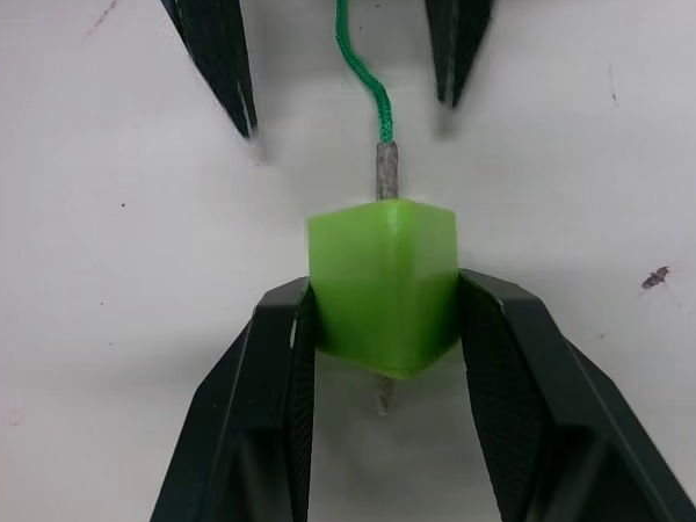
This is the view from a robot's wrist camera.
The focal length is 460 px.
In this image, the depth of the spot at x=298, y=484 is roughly 6.7 centimeters.
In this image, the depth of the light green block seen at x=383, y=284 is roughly 7.9 centimeters.
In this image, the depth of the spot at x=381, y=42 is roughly 11.6 centimeters.
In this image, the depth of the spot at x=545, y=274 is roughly 10.3 centimeters.
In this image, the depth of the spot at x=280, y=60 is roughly 11.5 centimeters.
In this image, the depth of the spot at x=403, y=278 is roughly 7.8 centimeters.
